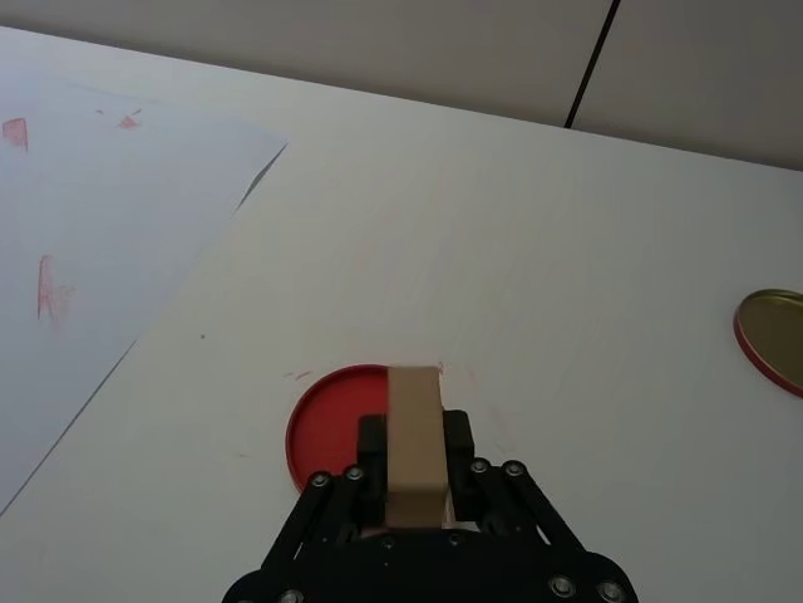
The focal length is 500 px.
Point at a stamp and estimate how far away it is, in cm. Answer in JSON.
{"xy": [414, 442], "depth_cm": 15.5}
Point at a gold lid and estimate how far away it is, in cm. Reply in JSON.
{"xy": [772, 337], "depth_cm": 24.2}
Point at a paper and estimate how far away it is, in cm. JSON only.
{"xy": [88, 226], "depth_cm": 25.5}
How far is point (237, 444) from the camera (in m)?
0.20
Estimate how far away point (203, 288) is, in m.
0.24
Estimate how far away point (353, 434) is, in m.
0.20
